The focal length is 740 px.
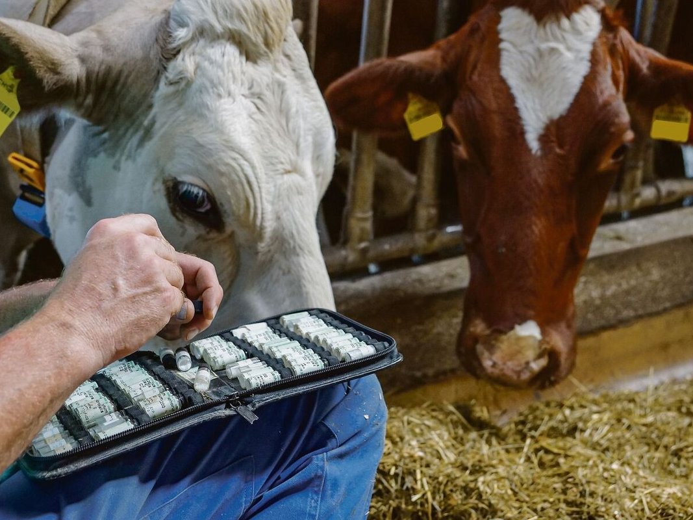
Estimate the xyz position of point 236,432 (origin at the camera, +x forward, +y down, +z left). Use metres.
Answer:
(1.19, 0.28, 0.18)

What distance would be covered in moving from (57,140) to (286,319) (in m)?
0.79

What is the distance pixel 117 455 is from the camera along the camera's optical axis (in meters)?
1.04

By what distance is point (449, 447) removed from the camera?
6.95 ft

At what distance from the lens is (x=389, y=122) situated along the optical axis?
2.41 meters

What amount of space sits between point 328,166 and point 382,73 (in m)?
0.70

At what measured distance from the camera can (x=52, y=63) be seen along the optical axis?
1.45m

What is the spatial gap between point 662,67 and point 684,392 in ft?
3.97

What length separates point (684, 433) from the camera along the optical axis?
239 cm

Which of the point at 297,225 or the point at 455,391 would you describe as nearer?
the point at 297,225

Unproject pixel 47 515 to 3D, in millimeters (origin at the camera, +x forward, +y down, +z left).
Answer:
(998, 342, 401)

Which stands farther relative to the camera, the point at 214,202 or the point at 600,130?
the point at 600,130

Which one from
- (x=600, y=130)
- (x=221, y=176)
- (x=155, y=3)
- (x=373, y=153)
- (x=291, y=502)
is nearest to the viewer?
(x=291, y=502)

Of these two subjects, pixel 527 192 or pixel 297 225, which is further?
pixel 527 192

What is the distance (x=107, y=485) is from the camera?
1041 mm

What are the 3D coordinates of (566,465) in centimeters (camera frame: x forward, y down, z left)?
(207, 57, -61)

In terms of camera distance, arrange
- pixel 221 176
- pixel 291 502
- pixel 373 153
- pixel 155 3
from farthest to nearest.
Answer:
pixel 373 153 > pixel 155 3 > pixel 221 176 > pixel 291 502

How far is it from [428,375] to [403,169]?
90cm

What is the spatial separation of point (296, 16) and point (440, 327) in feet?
3.91

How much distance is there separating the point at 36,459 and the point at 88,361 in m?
0.19

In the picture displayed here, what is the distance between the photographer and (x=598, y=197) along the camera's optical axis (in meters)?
2.22

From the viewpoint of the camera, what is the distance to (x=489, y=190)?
2.17 metres

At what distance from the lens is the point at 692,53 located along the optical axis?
3.49 meters
